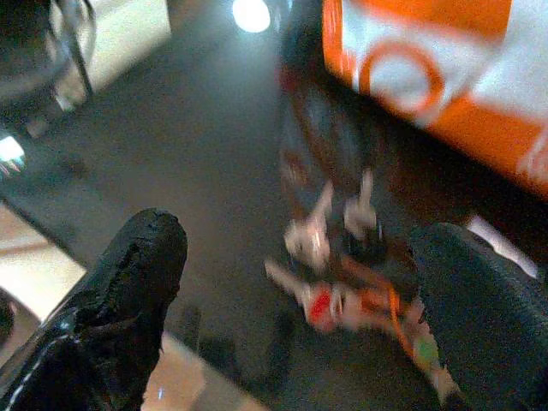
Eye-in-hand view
Query: What's the as-the-crow-flies distance from the spot at pixel 344,138 to the keys at 343,295 in inches?
Result: Roughly 4.2 inches.
Query: Is the spot at pixel 344,138 in front of the keys at 343,295, as seen from the camera? (yes/no)
Result: No
Query: Along the viewing direction, how far away is the spot at pixel 209,82 in inches?
Result: I'd say 9.5 inches.
